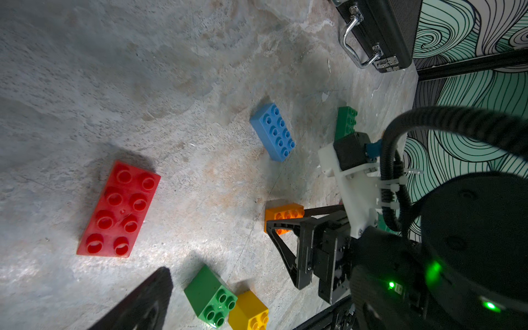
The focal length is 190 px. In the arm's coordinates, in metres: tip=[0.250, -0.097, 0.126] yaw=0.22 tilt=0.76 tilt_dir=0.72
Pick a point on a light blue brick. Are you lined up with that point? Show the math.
Light blue brick: pixel (268, 124)
Where the gripper would land if lowered straight down: (184, 209)
Gap right in the picture ≈ 0.090 m
Gap up in the picture ≈ 0.081 m
Picture right, in the arm's axes = (cos(yaw), sin(yaw)) = (cos(0.22), sin(0.22)) = (0.976, 0.218)
Picture up, in the arm's axes = (-sin(yaw), cos(yaw)) = (-0.218, 0.976)
Move = gap right × picture right + gap up × picture up = 0.090 × (0.976, 0.218) + 0.081 × (-0.218, 0.976) = (0.070, 0.099) m
Goal = tip + move = (0.250, -0.097) + (0.070, 0.099) = (0.320, 0.002) m
Length of the move = √(0.070² + 0.099²) = 0.121 m
Lined up (within 0.02 m)? 0.121 ≥ 0.02, so no
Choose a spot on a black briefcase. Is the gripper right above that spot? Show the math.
Black briefcase: pixel (382, 22)
Where the gripper would land if lowered straight down: (184, 209)
Gap right in the picture ≈ 0.319 m
Gap up in the picture ≈ 0.247 m
Picture right, in the arm's axes = (cos(yaw), sin(yaw)) = (cos(0.22), sin(0.22)) = (0.976, 0.218)
Picture up, in the arm's axes = (-sin(yaw), cos(yaw)) = (-0.218, 0.976)
Move = gap right × picture right + gap up × picture up = 0.319 × (0.976, 0.218) + 0.247 × (-0.218, 0.976) = (0.257, 0.311) m
Goal = tip + move = (0.250, -0.097) + (0.257, 0.311) = (0.507, 0.214) m
Length of the move = √(0.257² + 0.311²) = 0.403 m
Lined up (within 0.02 m)? 0.403 ≥ 0.02, so no
